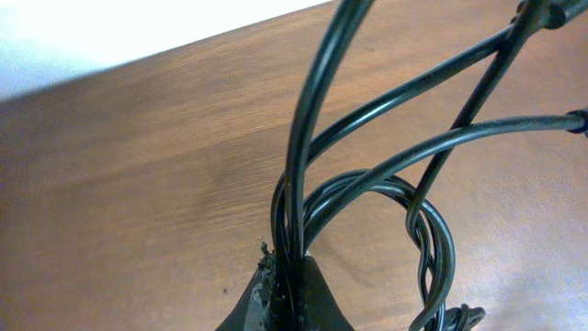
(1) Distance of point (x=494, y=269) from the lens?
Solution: Point (x=494, y=269) sits 0.296 metres from the camera.
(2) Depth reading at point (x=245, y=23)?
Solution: The distance between the lens and point (x=245, y=23) is 0.391 metres.
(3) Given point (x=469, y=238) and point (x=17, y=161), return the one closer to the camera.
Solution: Between point (x=469, y=238) and point (x=17, y=161), the one more in the foreground is point (x=469, y=238).
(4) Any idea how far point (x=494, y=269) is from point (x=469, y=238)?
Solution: The segment joining point (x=494, y=269) and point (x=469, y=238) has a length of 0.037 metres.
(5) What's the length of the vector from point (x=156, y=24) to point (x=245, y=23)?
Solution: The distance from point (x=156, y=24) to point (x=245, y=23) is 0.109 metres.
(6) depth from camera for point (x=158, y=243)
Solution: In this image, the depth of point (x=158, y=243) is roughly 0.355 metres.
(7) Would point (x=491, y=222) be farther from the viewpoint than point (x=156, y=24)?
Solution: No.
